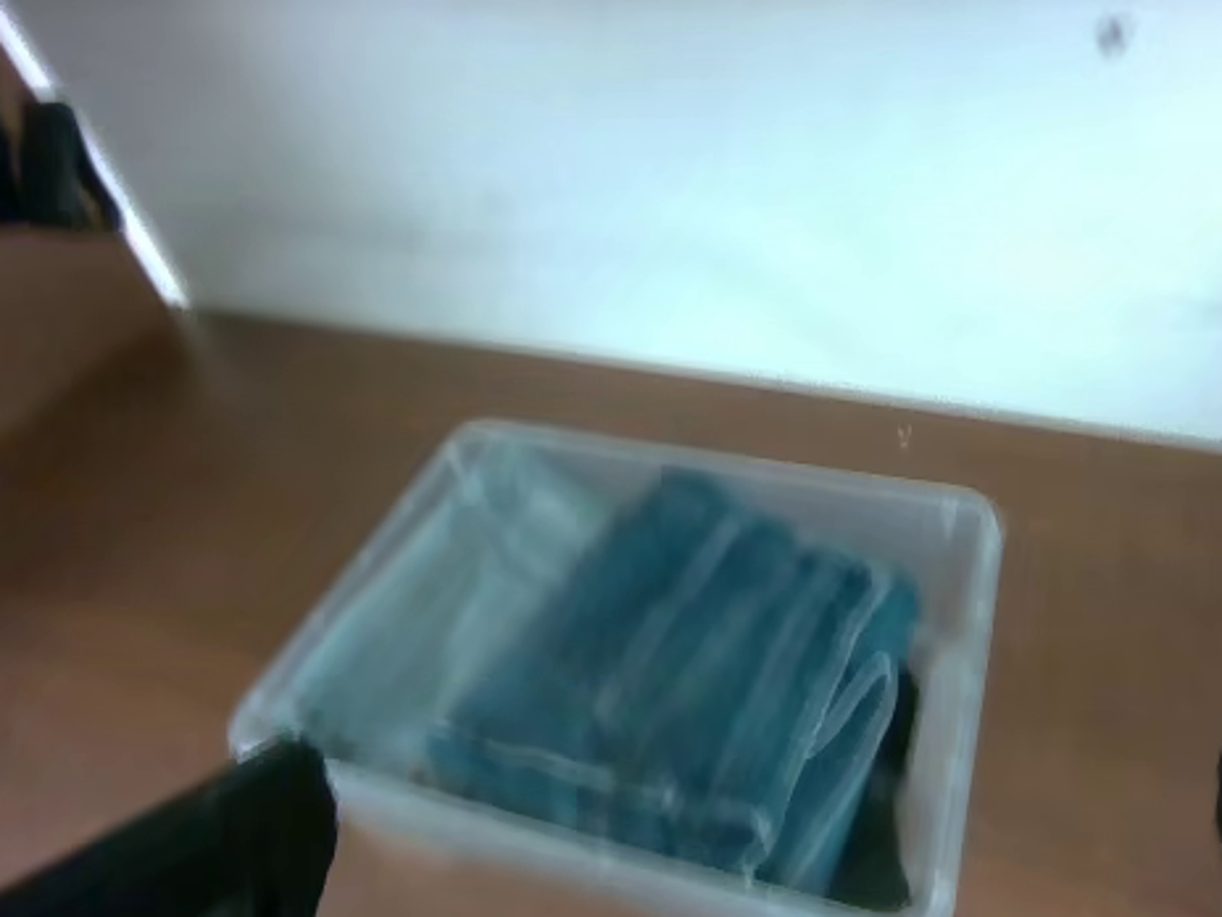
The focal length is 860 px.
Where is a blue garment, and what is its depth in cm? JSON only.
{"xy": [672, 725], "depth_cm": 46.8}
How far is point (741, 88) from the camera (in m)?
0.675
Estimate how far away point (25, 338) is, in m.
0.934
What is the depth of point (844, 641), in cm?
48.9
